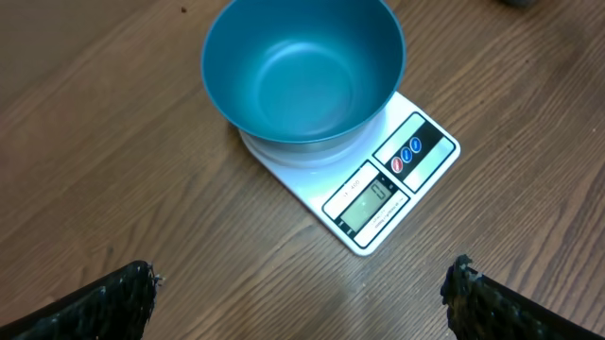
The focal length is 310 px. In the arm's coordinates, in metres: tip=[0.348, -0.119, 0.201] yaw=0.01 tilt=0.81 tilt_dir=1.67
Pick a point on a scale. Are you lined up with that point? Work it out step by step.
Scale: at (379, 193)
Spot straight below the gripper: (322, 282)
Gap right in the picture ≈ 0.057 m
Gap up in the picture ≈ 0.080 m
Picture right, in the arm's axes = (cos(yaw), sin(yaw)) = (cos(0.01), sin(0.01)) = (1.000, 0.010)
Picture up, in the arm's axes = (-sin(yaw), cos(yaw)) = (-0.010, 1.000)
Move = gap right · picture right + gap up · picture up = 0.057 · (1.000, 0.010) + 0.080 · (-0.010, 1.000) = (0.056, 0.081) m
New position = tip + move = (0.348, -0.119) + (0.056, 0.081) = (0.404, -0.038) m
Distance to move = √(0.056² + 0.081²) = 0.098 m
Lined up (within 0.02 m)? 0.098 ≥ 0.02, so no
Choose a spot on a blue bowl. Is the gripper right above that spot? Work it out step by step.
Blue bowl: at (302, 70)
Spot straight below the gripper: (322, 282)
Gap right in the picture ≈ -0.015 m
Gap up in the picture ≈ 0.205 m
Picture right, in the arm's axes = (cos(yaw), sin(yaw)) = (cos(0.01), sin(0.01)) = (1.000, 0.010)
Picture up, in the arm's axes = (-sin(yaw), cos(yaw)) = (-0.010, 1.000)
Move = gap right · picture right + gap up · picture up = -0.015 · (1.000, 0.010) + 0.205 · (-0.010, 1.000) = (-0.017, 0.205) m
New position = tip + move = (0.348, -0.119) + (-0.017, 0.205) = (0.331, 0.086) m
Distance to move = √((-0.017)² + 0.205²) = 0.206 m
Lined up (within 0.02 m)? 0.206 ≥ 0.02, so no
